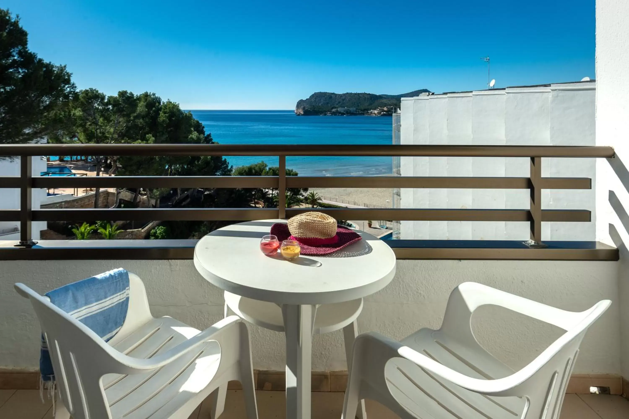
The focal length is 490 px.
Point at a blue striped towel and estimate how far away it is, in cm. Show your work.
Location: (91, 308)
Edges: (39, 370), (126, 272)
Apparent size = √((126 − 39)² + (370 − 272)²) = 131 px
True size ≈ 47.3 cm
Distance from the camera = focal length × true size ÷ apparent size = 490 × 47.3 ÷ 131 = 176.9 cm
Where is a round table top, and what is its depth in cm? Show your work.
Location: (296, 276)
Edges: (194, 259), (392, 276)
Apparent size = √((392 − 194)² + (276 − 259)²) = 199 px
True size ≈ 69.8 cm
Distance from the camera = focal length × true size ÷ apparent size = 490 × 69.8 ÷ 199 = 171.9 cm
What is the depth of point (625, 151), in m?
2.359
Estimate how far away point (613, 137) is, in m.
2.446
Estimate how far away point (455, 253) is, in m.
2.476
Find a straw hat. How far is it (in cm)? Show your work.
Location: (315, 233)
Edges: (271, 227), (360, 239)
Apparent size = √((360 − 271)² + (239 − 227)²) = 90 px
True size ≈ 36.2 cm
Distance from the camera = focal length × true size ÷ apparent size = 490 × 36.2 ÷ 90 = 197.1 cm
